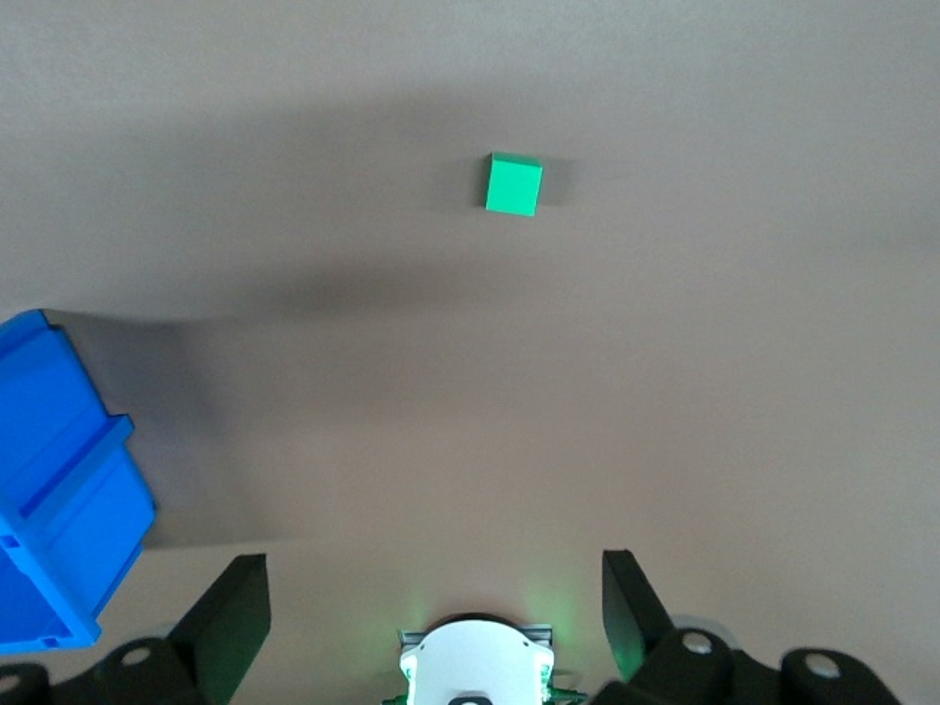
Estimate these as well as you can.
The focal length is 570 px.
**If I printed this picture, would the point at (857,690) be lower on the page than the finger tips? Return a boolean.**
True.

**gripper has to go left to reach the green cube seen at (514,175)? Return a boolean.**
false

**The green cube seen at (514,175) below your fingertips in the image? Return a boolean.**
False.

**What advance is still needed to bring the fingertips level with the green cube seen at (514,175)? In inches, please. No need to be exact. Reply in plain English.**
The fingertips would come level with the green cube seen at (514,175) after a forward move of 10 inches.

